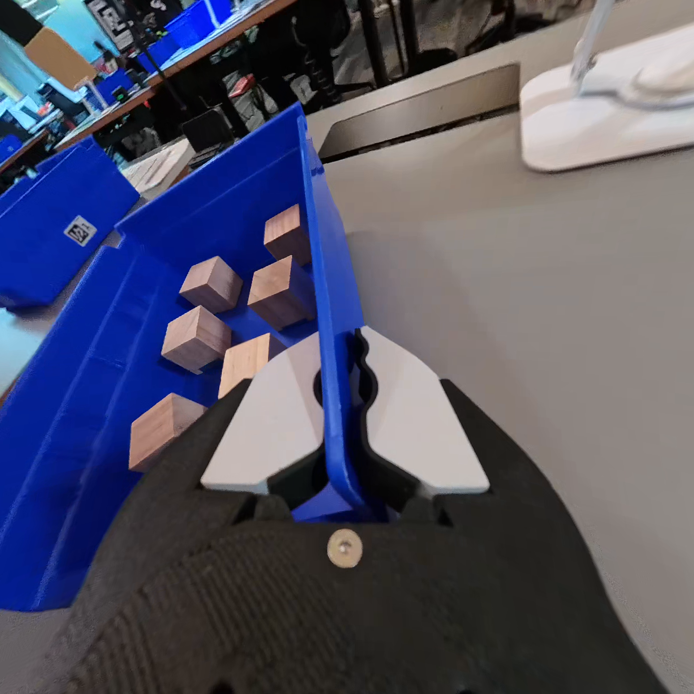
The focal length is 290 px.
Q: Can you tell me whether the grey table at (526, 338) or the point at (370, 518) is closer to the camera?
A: the point at (370, 518)
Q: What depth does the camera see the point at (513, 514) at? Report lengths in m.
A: 0.060 meters
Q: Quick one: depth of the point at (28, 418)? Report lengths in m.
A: 0.177 meters
